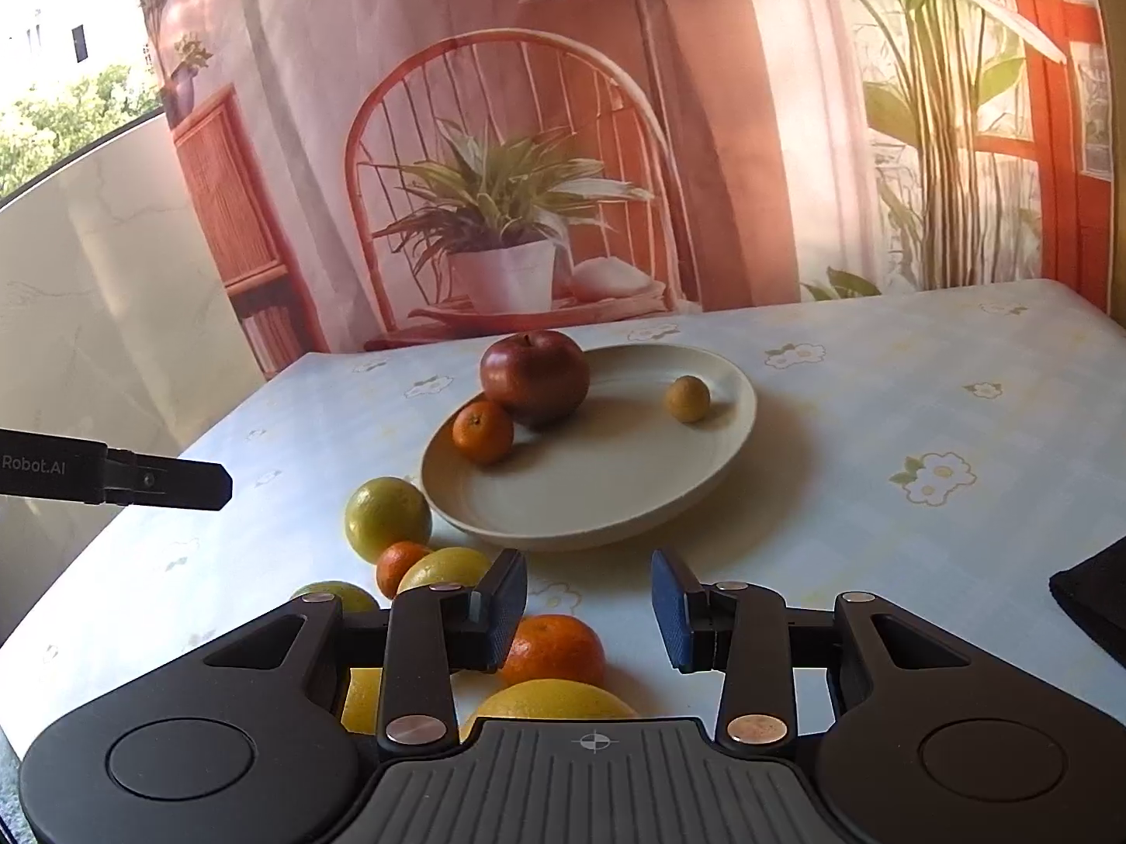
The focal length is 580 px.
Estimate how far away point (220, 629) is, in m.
0.296
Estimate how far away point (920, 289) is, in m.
0.542
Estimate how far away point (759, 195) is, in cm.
54.2
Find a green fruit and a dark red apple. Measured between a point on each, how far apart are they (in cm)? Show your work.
Green fruit: at (388, 510), depth ≈ 28.4 cm
Dark red apple: at (535, 374), depth ≈ 35.8 cm
Offset across the image ≈ 10.3 cm
Depth offset = 35.8 - 28.4 = 7.4 cm
Total distance = √(offset across the image² + depth offset²) = √(10.3² + 7.4²) = 12.7 cm
